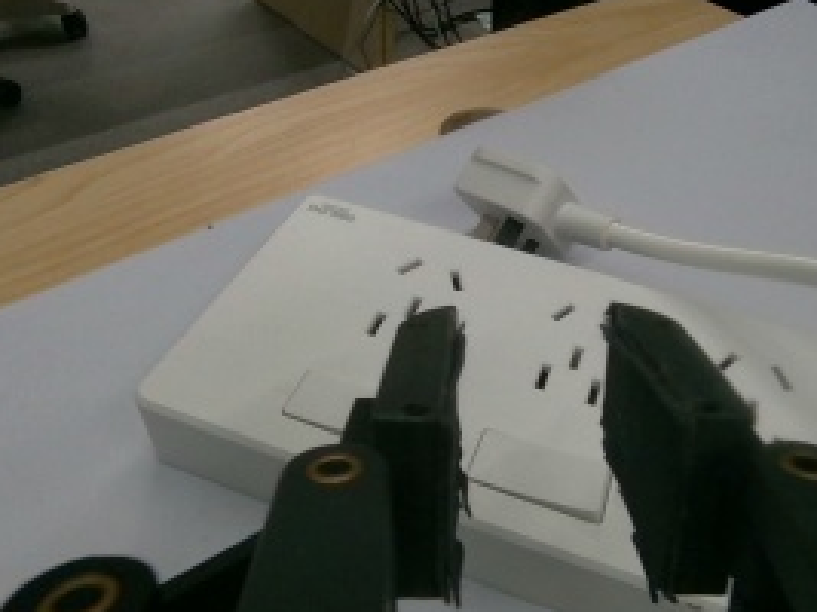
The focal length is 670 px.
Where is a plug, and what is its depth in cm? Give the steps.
Location: (512, 191)
Edge pixels: (456, 181), (603, 233)
Span in the image = √((603 - 456)² + (233 - 181)²) = 156 px
Physical span ≈ 4.9 cm
Depth = focal length · physical span / span in the image = 670 · 4.9 / 156 = 21.0 cm
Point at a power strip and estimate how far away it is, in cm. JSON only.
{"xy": [261, 377], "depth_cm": 15.5}
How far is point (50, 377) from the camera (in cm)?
18.1
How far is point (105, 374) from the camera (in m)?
0.18
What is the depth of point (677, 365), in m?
0.09
